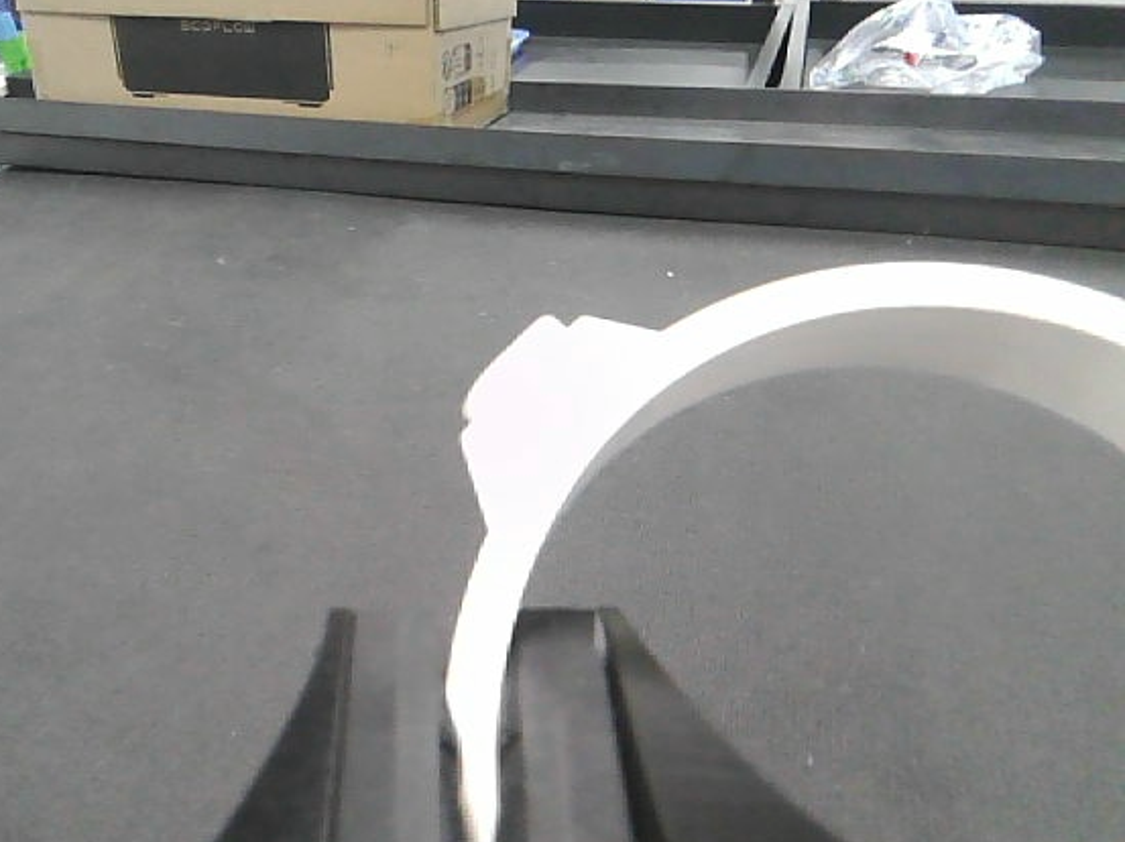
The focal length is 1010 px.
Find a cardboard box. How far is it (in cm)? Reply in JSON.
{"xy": [367, 37], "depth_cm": 96.7}
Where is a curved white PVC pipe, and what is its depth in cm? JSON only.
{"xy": [570, 393], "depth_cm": 13.2}
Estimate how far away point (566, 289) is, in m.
0.84
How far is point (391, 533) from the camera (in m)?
0.59
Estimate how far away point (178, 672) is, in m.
0.50
